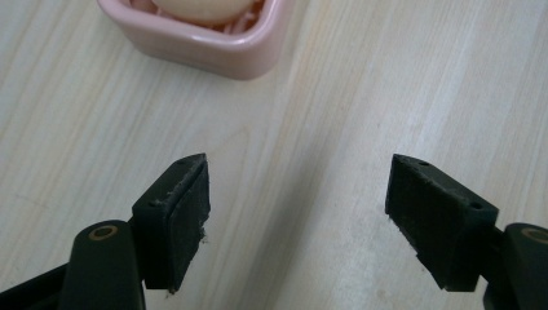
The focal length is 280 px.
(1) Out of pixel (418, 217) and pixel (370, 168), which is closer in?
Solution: It's pixel (418, 217).
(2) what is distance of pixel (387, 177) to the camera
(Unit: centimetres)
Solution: Maybe 14.9 centimetres.
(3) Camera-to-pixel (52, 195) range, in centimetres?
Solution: The camera is 14.9 centimetres from pixel (52, 195).
